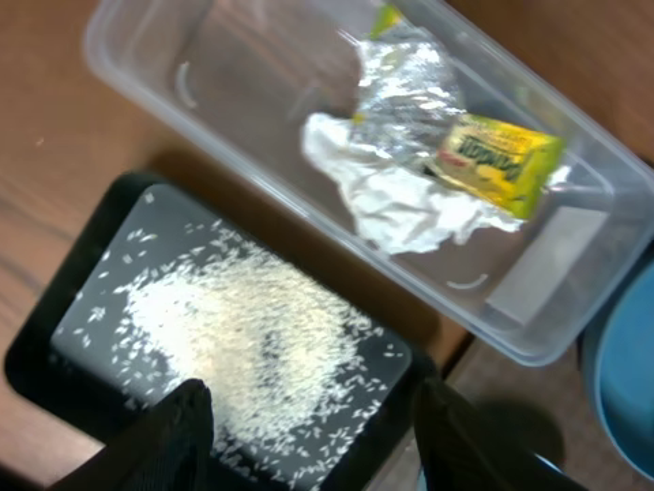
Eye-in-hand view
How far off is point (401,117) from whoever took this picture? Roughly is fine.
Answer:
0.29 m.
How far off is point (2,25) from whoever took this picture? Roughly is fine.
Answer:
0.30 m.
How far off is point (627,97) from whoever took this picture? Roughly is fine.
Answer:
0.35 m.
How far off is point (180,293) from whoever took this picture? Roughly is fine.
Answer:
0.34 m.
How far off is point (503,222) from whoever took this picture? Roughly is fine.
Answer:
0.31 m.
